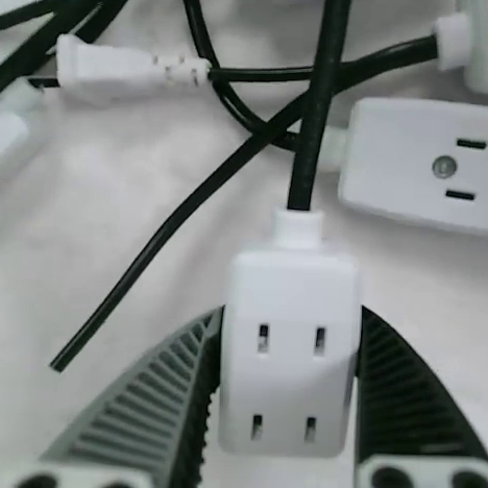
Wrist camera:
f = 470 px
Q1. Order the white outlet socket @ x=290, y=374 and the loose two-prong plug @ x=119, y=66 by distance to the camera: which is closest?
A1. the white outlet socket

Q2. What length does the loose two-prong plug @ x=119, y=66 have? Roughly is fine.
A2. 4cm, roughly.

